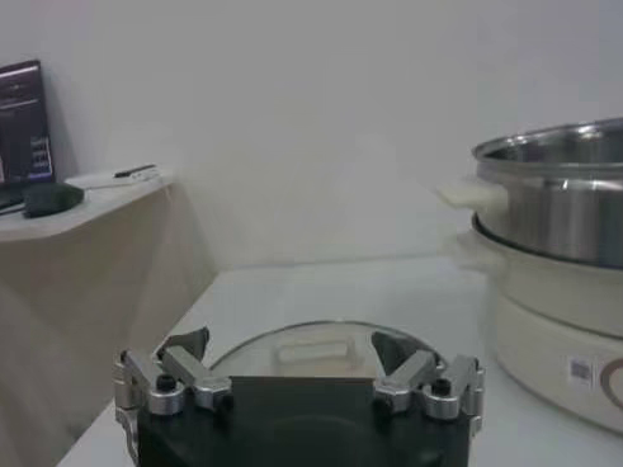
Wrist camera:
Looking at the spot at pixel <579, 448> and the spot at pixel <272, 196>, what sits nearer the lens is the spot at pixel <579, 448>.
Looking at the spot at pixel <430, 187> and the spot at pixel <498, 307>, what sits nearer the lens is the spot at pixel <498, 307>.
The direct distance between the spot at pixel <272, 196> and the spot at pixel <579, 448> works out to 57.4 centimeters.
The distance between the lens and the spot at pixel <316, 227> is 79.0 centimeters.
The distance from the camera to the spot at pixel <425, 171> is 73.4 centimeters.
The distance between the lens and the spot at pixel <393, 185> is 74.8 centimeters.
